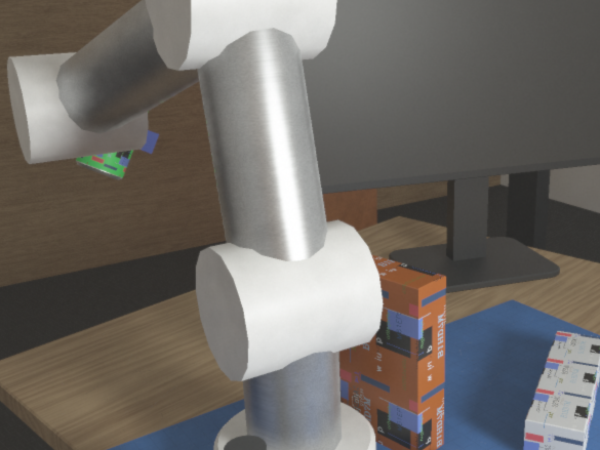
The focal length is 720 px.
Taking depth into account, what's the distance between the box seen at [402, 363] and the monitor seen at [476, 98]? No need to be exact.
52 centimeters
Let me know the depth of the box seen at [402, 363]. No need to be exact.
62 centimeters
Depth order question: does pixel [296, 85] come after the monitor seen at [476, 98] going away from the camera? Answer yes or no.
no
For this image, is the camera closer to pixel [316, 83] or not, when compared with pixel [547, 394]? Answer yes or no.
no
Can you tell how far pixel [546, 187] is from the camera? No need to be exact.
225 centimeters
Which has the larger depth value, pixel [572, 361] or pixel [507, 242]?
pixel [507, 242]
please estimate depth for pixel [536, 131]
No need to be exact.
104 centimeters
